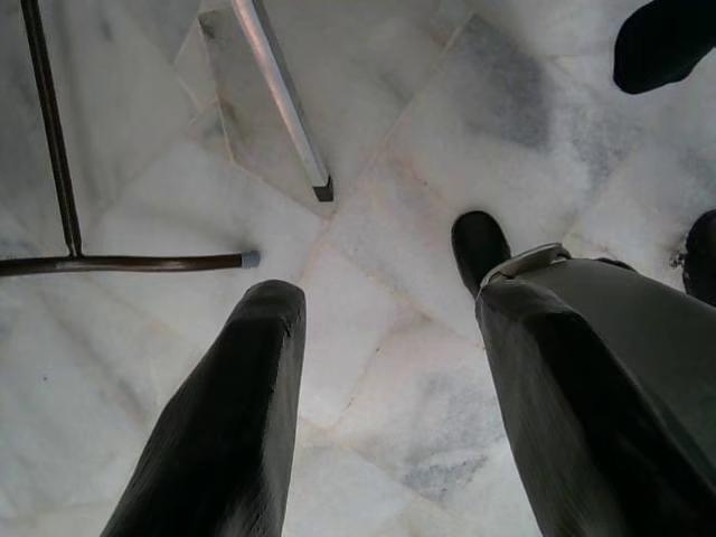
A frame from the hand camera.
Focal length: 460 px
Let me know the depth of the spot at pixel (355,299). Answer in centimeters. Its depth is about 66.5 centimeters.
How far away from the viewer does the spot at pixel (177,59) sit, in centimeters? Its depth is about 65.8 centimeters.
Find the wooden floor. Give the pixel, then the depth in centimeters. This image doesn't seem to have a wooden floor in it.
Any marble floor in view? yes
